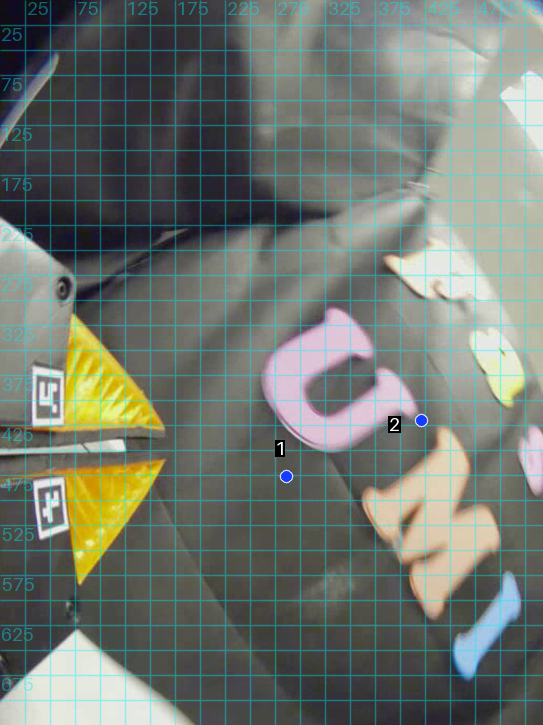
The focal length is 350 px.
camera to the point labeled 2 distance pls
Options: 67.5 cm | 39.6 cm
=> 67.5 cm
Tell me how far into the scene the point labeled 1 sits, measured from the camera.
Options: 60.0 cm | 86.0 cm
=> 60.0 cm
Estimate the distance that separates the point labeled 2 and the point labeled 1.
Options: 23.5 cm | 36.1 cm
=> 36.1 cm
